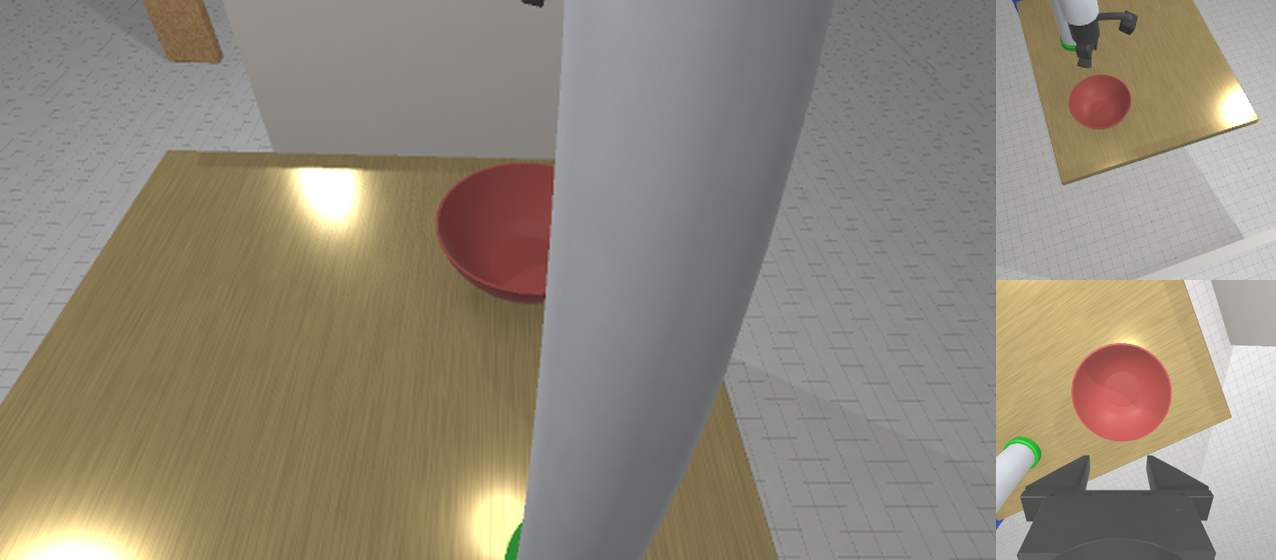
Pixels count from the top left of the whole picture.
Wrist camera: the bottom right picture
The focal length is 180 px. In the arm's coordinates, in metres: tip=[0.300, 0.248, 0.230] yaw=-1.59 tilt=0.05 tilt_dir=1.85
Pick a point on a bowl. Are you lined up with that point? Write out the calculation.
Bowl: pixel (1122, 391)
Going straight down, the gripper lands at: (1125, 387)
Gap right in the image ~ -0.007 m
Gap up in the image ~ -0.009 m
Image right, in the arm's axes = (cos(yaw), sin(yaw)) = (cos(-1.59), sin(-1.59)) = (-0.019, -1.000)
Image up, in the arm's axes = (-sin(yaw), cos(yaw)) = (1.000, -0.019)
Move = gap right * image right + gap up * image up = -0.007 * (-0.019, -1.000) + (-0.009) * (1.000, -0.019) = (-0.009, 0.007) m
New position = tip + move = (0.300, 0.248) + (-0.009, 0.007) = (0.291, 0.255) m
Length of the move = sqrt((-0.009)**2 + 0.007**2) = 0.011 m
Lined up (within 0.02 m)? 0.011 < 0.02, so yes
